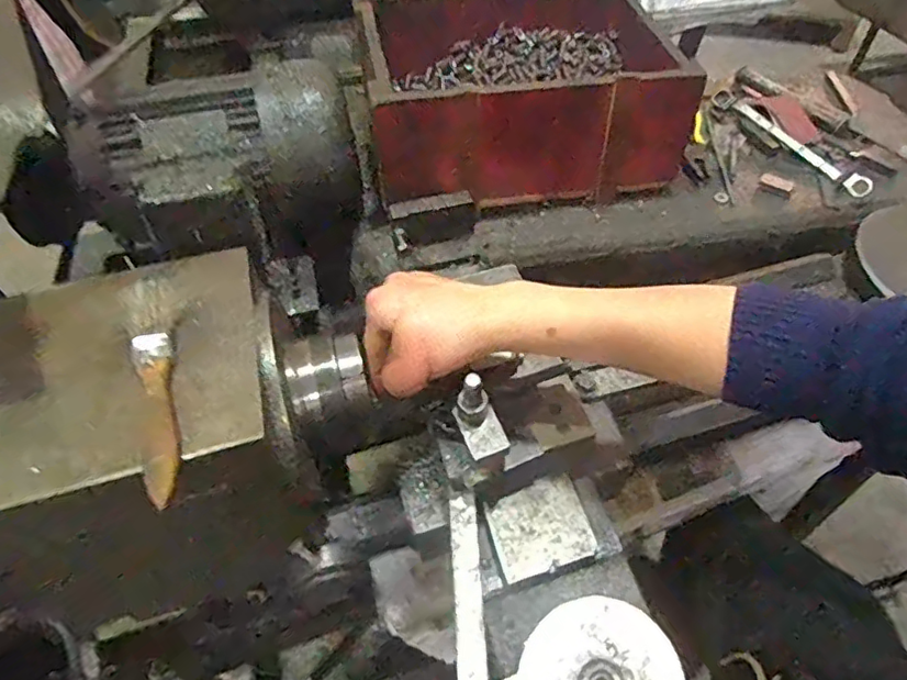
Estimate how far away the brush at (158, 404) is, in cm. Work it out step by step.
Edge pixels: (141, 278), (167, 508)
Real size across the line of sight ≈ 13.4 cm
Size in pixels = √((167 − 141)² + (508 − 278)²) = 231 px
Focal length ≈ 620 px
Depth = focal length × real size ÷ size in pixels = 620 × 13.4 ÷ 231 = 36.0 cm
